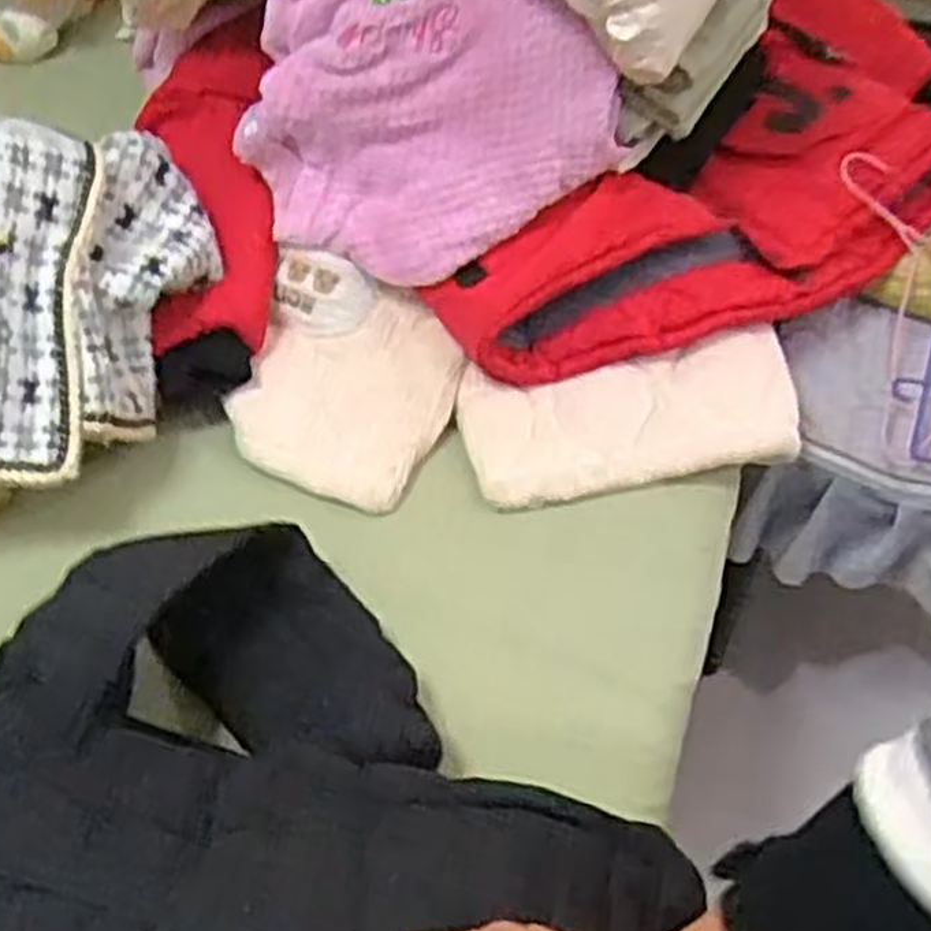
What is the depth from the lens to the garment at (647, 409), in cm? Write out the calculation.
Opposite edges: (462, 446), (798, 400)
True size parallel to the image plane ≈ 27.3 cm
Apparent size = √((798 - 462)² + (446 - 400)²) = 339 px
Focal length ≈ 1090 px
Depth = focal length · true size / apparent size = 1090 · 27.3 / 339 = 87.8 cm
